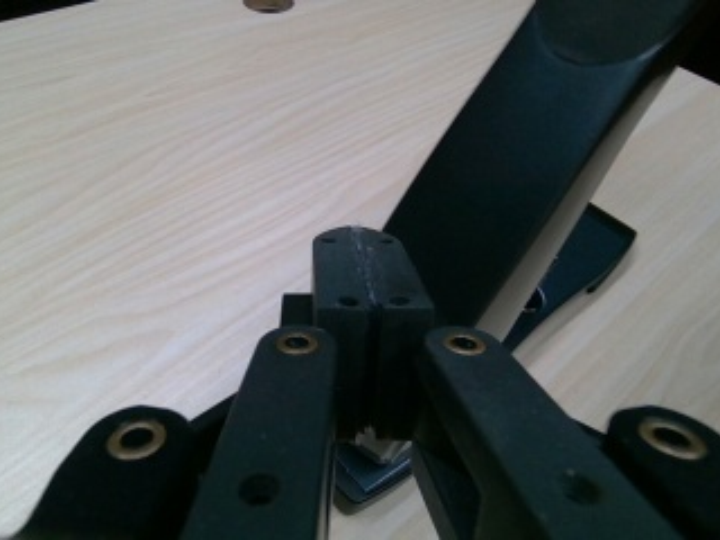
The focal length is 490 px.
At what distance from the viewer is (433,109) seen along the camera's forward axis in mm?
381

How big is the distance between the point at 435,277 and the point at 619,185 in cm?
27.8

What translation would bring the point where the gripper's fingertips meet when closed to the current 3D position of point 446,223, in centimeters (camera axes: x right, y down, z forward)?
(2.1, -1.8, 1.4)

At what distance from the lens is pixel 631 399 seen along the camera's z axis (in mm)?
242

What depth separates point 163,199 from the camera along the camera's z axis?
0.927 ft

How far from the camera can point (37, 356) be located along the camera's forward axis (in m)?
0.211

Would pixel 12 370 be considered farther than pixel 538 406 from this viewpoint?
Yes

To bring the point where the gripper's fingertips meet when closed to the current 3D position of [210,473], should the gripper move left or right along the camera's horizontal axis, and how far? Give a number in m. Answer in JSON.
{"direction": "left", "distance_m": 0.017}

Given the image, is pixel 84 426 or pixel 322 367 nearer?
pixel 322 367

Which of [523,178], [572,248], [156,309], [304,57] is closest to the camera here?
[523,178]

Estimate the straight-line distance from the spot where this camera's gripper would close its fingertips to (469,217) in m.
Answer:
0.034

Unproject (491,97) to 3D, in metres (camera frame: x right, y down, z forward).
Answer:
(0.033, -0.043, 0.125)

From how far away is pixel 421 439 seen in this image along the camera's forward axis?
0.277 ft

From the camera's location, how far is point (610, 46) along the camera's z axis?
0.417 ft

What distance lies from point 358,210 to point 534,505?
0.257 metres

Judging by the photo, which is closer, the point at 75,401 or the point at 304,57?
the point at 75,401

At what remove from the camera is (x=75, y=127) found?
31.3 cm

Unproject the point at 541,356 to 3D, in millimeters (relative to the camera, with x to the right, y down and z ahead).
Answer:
(89, 43, 250)

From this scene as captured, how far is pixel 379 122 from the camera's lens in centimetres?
36.0

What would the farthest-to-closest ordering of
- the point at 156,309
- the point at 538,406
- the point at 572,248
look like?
the point at 572,248, the point at 156,309, the point at 538,406

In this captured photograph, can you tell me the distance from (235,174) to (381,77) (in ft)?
0.546

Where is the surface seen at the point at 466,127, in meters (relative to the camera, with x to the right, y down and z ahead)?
(0.027, -0.037, 0.128)

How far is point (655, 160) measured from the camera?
37.2 cm

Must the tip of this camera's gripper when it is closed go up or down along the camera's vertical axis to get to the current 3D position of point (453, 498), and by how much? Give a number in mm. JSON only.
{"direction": "down", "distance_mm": 26}

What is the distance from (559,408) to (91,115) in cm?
35.7

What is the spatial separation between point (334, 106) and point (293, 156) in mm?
68

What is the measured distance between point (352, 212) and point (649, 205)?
0.656ft
